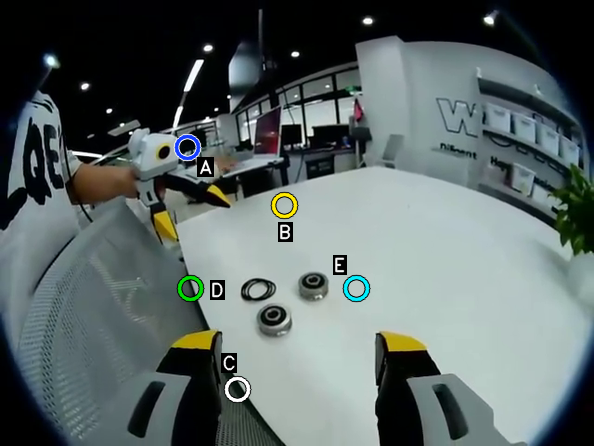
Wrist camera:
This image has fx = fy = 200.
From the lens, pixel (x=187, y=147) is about 290 cm away.
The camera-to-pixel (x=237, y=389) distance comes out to 16 cm.
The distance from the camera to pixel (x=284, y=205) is 60 cm.
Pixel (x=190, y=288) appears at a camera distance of 31 cm.
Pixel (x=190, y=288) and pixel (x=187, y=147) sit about 361 cm from each other.
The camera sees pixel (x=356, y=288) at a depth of 27 cm.
